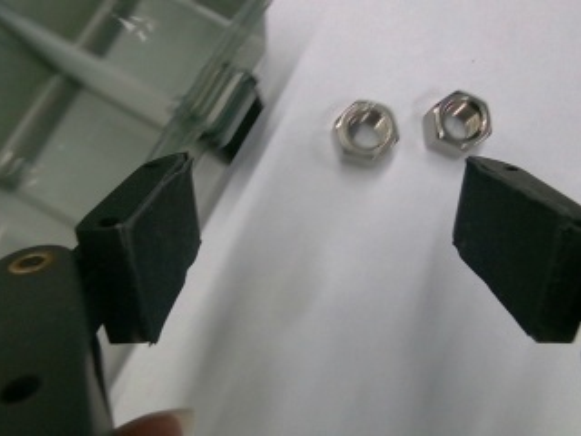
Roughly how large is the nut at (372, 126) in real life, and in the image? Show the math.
True size ≈ 2.2 cm
Opposite edges: (339, 143), (393, 116)
Size in the image = sqrt((393 - 339)^2 + (143 - 116)^2) = 60 px
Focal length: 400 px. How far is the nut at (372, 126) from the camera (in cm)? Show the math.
Depth = focal length * true size / size in the image = 400 * 2.2 / 60 = 14.7 cm
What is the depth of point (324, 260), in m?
0.144
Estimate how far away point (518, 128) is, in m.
0.155
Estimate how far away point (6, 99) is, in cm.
14.4
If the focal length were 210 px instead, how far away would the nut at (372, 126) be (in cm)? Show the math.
Depth = focal length * true size / size in the image = 210 * 2.2 / 60 = 7.7 cm
